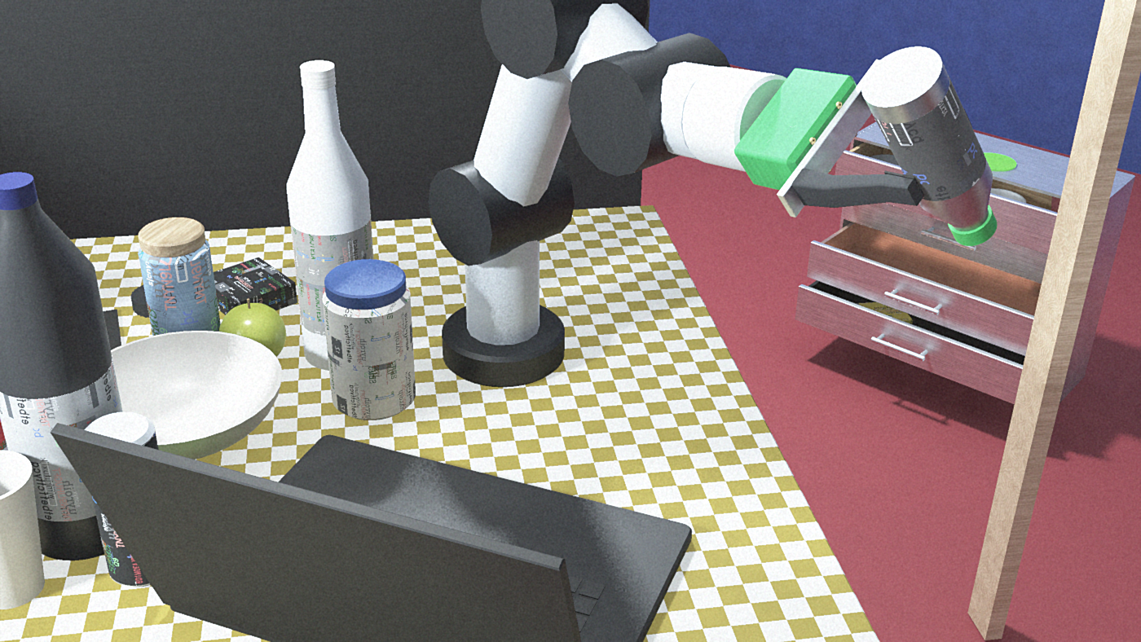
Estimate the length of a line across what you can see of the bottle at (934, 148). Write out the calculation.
Real size ≈ 4.9 cm
Edges: (900, 166), (972, 130)
Size in pixels = √((972 - 900)² + (166 - 130)²) = 80 px
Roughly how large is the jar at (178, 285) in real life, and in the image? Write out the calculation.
Real size ≈ 10.8 cm
Edges: (169, 218), (185, 330)
Size in pixels = √((185 - 169)² + (330 - 218)²) = 113 px
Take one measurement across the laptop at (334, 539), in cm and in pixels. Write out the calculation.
Real size ≈ 43.1 cm
Edges: (114, 530), (684, 555)
Size in pixels = √((684 - 114)² + (555 - 530)²) = 571 px
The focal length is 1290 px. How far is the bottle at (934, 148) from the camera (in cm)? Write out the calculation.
Distance from the camera = focal length · real size / size in pixels = 1290 · 4.9 / 80 = 79.0 cm
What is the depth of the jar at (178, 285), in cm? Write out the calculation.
Distance from the camera = focal length · real size / size in pixels = 1290 · 10.8 / 113 = 123.3 cm
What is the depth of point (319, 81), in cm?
115.3
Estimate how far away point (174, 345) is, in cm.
124.1
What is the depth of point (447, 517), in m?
1.065
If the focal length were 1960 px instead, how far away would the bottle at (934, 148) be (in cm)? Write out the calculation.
Distance from the camera = focal length · real size / size in pixels = 1960 · 4.9 / 80 = 120.0 cm
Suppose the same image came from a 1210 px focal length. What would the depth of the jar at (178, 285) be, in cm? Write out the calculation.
Distance from the camera = focal length · real size / size in pixels = 1210 · 10.8 / 113 = 115.6 cm
